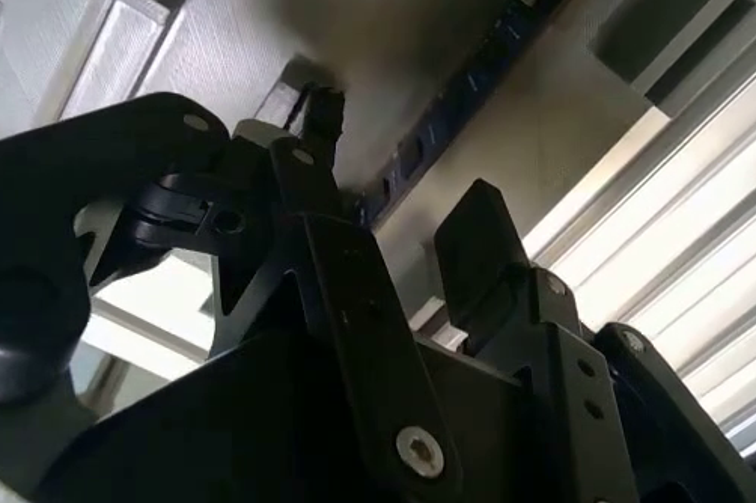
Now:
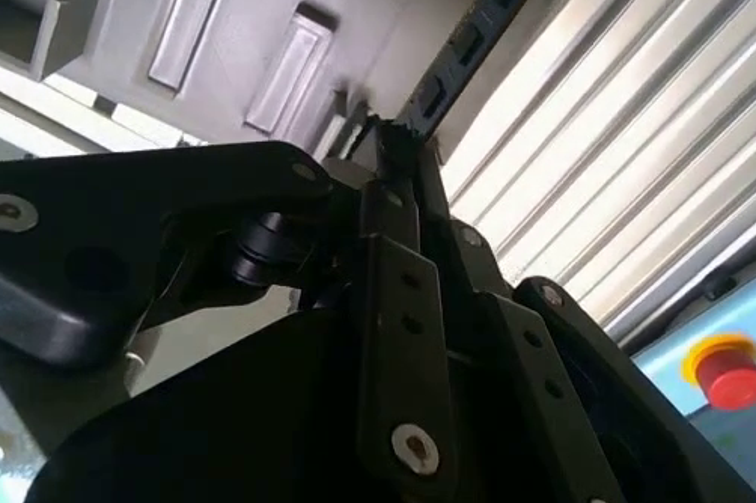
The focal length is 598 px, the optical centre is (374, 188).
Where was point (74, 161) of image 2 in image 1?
on the gripper
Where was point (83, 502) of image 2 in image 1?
on the gripper
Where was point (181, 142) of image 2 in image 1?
hidden
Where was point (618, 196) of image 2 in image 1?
[702, 326]
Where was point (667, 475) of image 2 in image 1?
on the gripper
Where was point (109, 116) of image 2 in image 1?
hidden
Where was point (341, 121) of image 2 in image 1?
hidden
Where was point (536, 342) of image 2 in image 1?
on the gripper
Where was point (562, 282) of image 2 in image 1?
hidden
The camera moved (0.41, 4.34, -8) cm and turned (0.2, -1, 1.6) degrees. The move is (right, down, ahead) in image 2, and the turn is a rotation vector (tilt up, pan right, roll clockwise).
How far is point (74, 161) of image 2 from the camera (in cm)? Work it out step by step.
Match in image 1: it moves with the camera, so can't triangulate
Depth by eye ~ 8.4 cm
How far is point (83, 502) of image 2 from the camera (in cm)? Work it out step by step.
Match in image 1: it moves with the camera, so can't triangulate
Depth by eye ~ 5.2 cm
